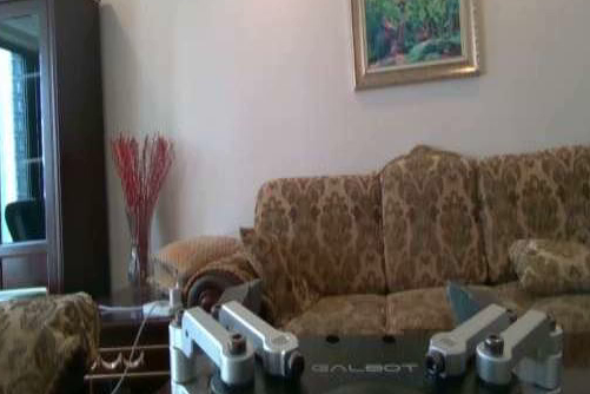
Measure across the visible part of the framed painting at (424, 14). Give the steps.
Physical size ≈ 78.8 cm
Opposite edges: (352, 20), (476, 11)
Size in the image = sqrt((476 - 352)^2 + (20 - 11)^2) = 124 px
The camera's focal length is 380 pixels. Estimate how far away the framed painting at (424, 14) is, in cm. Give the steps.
Distance = focal length * physical size / size in the image = 380 * 78.8 / 124 = 241.5 cm
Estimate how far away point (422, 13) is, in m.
2.452
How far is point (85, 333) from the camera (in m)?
1.222
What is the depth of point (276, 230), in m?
2.175
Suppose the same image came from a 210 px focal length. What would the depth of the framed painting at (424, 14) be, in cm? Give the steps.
Distance = focal length * physical size / size in the image = 210 * 78.8 / 124 = 133.5 cm
